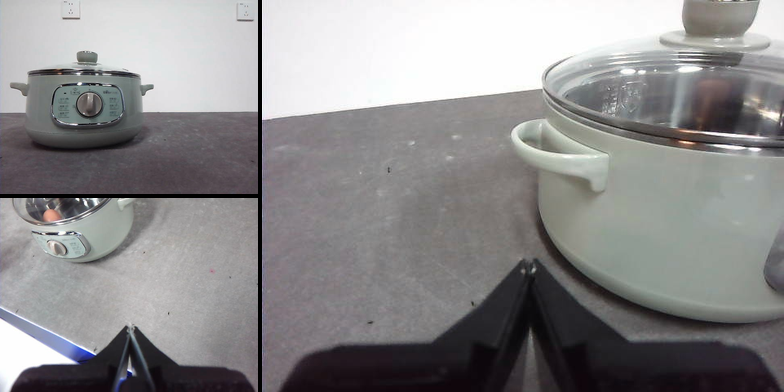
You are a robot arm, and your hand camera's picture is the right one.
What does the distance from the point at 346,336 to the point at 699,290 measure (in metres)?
0.228

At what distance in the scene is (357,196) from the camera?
1.338 ft

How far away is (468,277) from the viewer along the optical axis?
0.971 ft

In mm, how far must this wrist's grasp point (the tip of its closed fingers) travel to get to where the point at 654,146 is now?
100

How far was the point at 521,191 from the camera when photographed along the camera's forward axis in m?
0.407

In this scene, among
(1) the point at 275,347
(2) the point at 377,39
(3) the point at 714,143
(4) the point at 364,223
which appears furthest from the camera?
(2) the point at 377,39

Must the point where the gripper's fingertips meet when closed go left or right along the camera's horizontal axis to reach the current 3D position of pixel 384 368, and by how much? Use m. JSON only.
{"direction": "left", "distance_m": 0.020}

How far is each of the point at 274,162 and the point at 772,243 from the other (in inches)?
21.72

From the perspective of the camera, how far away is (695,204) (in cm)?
19.2

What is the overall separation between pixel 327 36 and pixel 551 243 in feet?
1.773

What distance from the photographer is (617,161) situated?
0.206 m

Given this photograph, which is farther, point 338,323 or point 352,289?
point 352,289

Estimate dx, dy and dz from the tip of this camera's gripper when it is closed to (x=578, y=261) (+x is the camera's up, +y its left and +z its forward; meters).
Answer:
(-0.020, -0.036, 0.134)

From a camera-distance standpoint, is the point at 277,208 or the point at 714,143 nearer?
the point at 714,143

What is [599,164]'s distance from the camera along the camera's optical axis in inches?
8.22

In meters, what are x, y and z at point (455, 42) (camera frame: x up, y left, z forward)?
(0.276, 0.132, 0.669)

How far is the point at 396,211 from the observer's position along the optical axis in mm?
380

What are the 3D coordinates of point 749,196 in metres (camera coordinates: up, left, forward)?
(0.000, -0.108, 0.182)

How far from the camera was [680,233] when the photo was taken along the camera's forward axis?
0.667ft

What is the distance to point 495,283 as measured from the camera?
29.0 centimetres

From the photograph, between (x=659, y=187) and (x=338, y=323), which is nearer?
(x=659, y=187)

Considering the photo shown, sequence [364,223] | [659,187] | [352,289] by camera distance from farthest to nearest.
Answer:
1. [364,223]
2. [352,289]
3. [659,187]

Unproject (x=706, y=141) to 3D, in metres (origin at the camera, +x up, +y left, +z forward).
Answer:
(0.026, -0.085, 0.177)

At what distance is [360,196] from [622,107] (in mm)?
293

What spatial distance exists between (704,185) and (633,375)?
0.155m

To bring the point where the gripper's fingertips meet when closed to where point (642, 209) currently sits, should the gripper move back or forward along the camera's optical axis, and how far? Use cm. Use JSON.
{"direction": "forward", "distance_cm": 7.5}

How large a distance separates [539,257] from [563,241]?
0.047 metres
